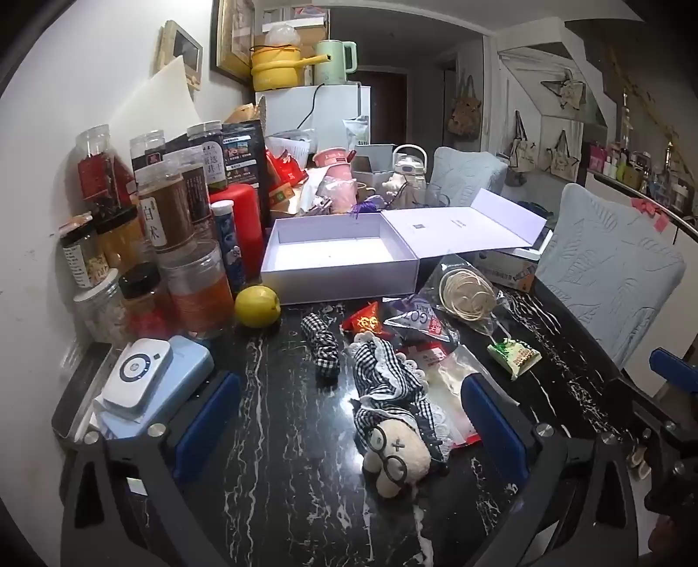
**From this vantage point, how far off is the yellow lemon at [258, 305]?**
Its depth is about 310 mm.

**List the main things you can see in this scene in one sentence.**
In view are stacked jars, a lemon, an open pale box, a plush toy, checked fabric, small snack packets, a white and blue device, covered chairs and hanging bags.

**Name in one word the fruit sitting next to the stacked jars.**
Lemon

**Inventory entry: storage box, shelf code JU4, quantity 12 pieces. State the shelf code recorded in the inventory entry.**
The shelf code is JU4.

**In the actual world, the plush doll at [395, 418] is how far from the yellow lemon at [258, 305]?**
My estimate is 209 mm.

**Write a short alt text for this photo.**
A cluttered black marble-patterned table holds jars, an open box, a lemon and a small plush toy in a home.

